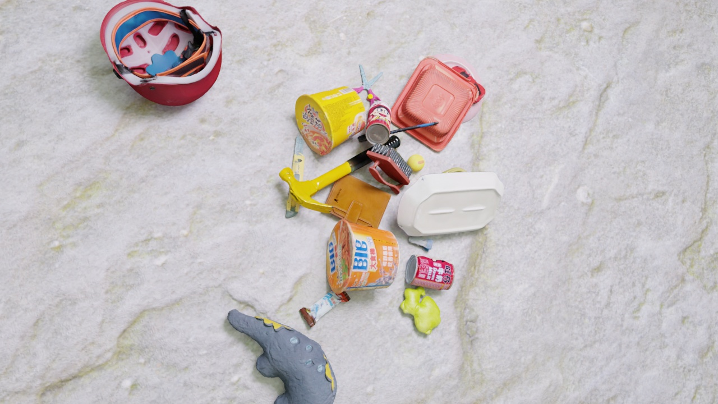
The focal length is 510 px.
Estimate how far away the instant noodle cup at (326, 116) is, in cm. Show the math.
Edge pixels: (296, 120), (366, 120)
Real span ≈ 15.4 cm
Span in pixels = 366 − 296 = 70 px
Depth = focal length × real span / span in pixels = 510 × 15.4 / 70 = 112.2 cm
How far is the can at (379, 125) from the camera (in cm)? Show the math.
Edge pixels: (380, 100), (376, 144)
Real span ≈ 9.8 cm
Span in pixels = √((380 − 376)² + (144 − 100)²) = 44 px
Depth = focal length × real span / span in pixels = 510 × 9.8 / 44 = 113.6 cm
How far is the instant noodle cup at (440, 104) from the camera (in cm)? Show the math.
Edge pixels: (462, 65), (414, 137)
Real span ≈ 20.5 cm
Span in pixels = √((462 − 414)² + (137 − 65)²) = 87 px
Depth = focal length × real span / span in pixels = 510 × 20.5 / 87 = 120.2 cm
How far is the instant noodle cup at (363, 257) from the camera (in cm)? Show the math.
Edge pixels: (340, 219), (340, 293)
Real span ≈ 15.2 cm
Span in pixels = 293 − 219 = 74 px
Depth = focal length × real span / span in pixels = 510 × 15.2 / 74 = 104.8 cm
